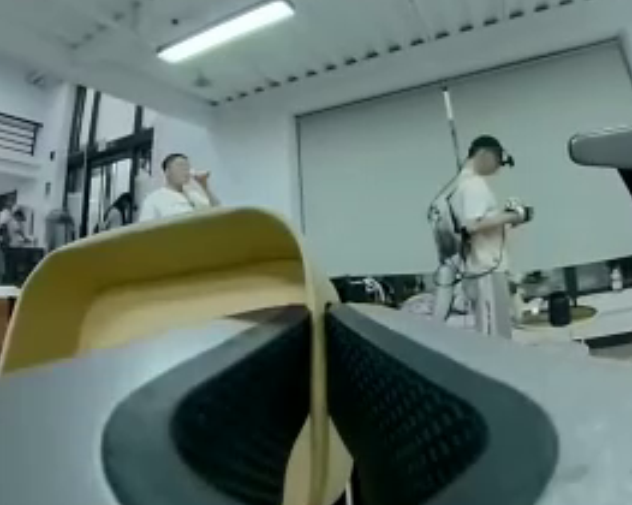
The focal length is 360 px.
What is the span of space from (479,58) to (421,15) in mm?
734

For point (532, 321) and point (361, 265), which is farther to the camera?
point (361, 265)

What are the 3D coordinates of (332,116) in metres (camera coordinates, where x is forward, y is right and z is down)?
(3.712, 0.182, -1.438)

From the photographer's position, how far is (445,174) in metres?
3.303

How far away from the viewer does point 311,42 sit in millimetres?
2858

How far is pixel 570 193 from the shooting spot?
2.828 metres

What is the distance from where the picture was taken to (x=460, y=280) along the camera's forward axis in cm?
222.2

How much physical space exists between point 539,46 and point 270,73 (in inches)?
105.59

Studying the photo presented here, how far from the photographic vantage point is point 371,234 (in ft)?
12.180

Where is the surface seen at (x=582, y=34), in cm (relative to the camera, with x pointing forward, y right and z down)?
(234.1, 238.9, -171.3)

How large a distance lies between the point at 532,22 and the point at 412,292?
9.117ft

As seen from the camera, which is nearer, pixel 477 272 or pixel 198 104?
pixel 477 272

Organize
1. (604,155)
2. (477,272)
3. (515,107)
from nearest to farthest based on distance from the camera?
1. (604,155)
2. (477,272)
3. (515,107)

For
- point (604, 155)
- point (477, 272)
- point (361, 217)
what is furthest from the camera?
point (361, 217)

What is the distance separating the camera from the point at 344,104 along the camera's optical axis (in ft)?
11.872

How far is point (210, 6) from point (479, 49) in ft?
7.922

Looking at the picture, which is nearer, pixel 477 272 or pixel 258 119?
pixel 477 272

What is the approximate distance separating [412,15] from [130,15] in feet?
7.566

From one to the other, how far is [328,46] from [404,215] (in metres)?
1.793

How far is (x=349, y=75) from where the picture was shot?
337.6 centimetres

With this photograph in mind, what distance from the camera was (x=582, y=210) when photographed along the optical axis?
280.0cm

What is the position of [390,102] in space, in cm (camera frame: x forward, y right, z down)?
(342.1, 77.1, -148.9)

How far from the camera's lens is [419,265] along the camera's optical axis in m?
3.543
